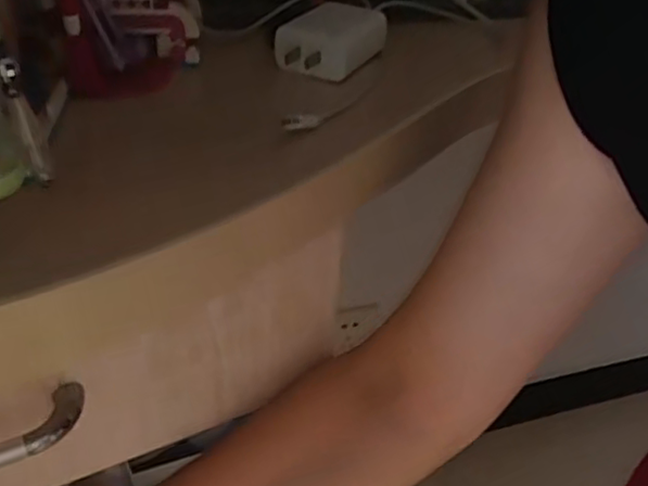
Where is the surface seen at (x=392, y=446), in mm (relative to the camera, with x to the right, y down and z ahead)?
(36, 109, 368)

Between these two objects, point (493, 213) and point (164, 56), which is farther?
point (164, 56)

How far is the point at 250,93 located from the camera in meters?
0.389

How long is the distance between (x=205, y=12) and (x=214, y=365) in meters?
0.229

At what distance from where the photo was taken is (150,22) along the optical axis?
0.386 m

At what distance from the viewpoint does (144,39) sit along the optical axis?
0.383 metres

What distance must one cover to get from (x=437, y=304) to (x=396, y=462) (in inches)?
3.78

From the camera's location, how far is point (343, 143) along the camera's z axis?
0.332 metres

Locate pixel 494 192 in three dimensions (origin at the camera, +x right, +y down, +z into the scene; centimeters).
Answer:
(7.5, -2.2, 30.4)

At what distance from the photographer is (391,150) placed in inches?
13.91

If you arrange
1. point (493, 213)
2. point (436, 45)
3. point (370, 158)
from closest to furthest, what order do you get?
point (493, 213)
point (370, 158)
point (436, 45)

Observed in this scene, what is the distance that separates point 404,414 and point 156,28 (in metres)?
0.251

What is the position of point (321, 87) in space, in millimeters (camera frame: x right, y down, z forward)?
(-1, -88, 395)

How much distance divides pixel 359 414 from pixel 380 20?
234 mm

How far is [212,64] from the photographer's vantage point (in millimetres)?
406

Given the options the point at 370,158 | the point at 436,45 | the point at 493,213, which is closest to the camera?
the point at 493,213

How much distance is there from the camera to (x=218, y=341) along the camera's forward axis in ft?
1.152

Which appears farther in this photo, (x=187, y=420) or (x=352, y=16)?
(x=352, y=16)

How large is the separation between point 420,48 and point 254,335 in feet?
0.737

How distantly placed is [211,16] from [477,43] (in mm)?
179

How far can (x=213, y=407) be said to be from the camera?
376 mm

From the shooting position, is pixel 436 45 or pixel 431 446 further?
pixel 436 45

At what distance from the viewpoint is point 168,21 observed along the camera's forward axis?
1.273ft
